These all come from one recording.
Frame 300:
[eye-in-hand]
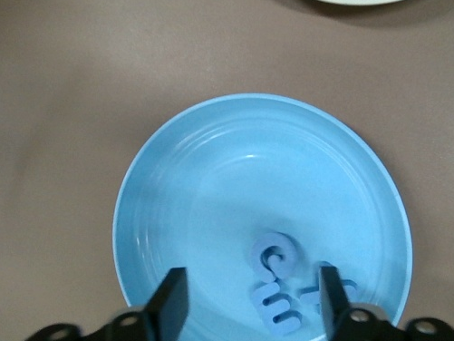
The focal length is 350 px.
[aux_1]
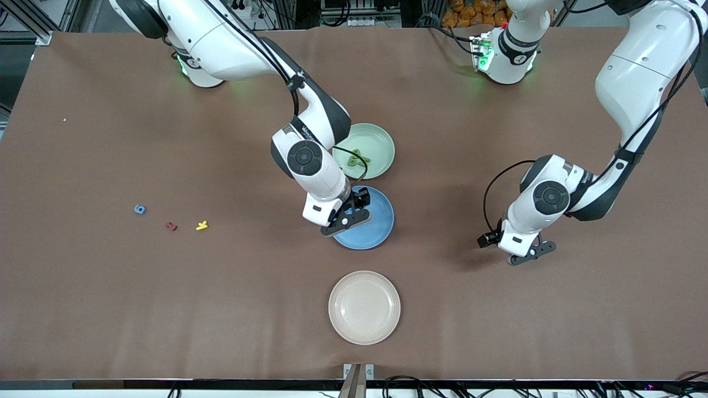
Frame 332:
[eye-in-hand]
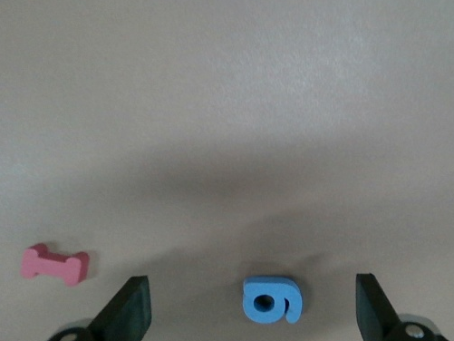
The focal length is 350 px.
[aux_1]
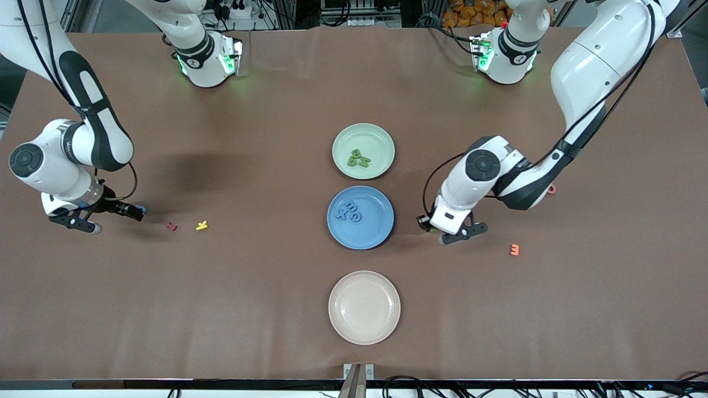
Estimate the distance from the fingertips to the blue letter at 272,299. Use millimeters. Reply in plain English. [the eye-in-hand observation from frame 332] The blue letter at 272,299 is 44 mm away.
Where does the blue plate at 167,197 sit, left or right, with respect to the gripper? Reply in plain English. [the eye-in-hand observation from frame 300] Looks like left.
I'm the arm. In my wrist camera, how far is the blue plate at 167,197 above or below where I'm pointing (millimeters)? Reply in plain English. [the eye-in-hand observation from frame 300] Nudge it 19 mm up.
